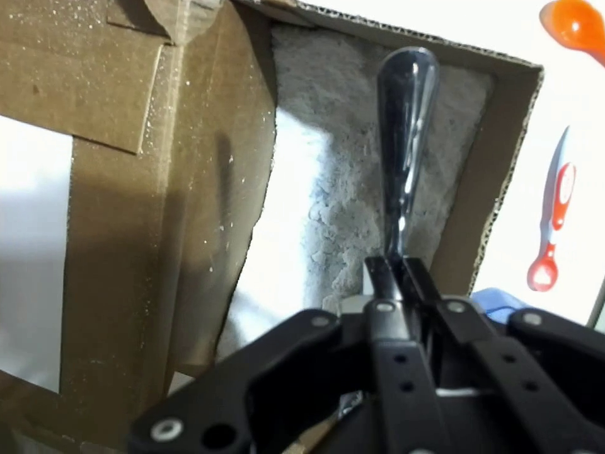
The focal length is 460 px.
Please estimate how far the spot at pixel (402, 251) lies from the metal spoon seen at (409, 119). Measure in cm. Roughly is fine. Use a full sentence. Taking depth into account, the spot at pixel (402, 251) and the metal spoon seen at (409, 119) are 5 cm apart.
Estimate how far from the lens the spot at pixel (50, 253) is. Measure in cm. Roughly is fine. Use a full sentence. The spot at pixel (50, 253) is at a depth of 25 cm.
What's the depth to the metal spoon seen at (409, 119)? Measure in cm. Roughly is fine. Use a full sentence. The camera is separated from the metal spoon seen at (409, 119) by 15 cm.
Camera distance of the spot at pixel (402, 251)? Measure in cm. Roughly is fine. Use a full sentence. The depth of the spot at pixel (402, 251) is 16 cm.
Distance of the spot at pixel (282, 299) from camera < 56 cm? yes
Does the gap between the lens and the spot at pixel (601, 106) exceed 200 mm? yes
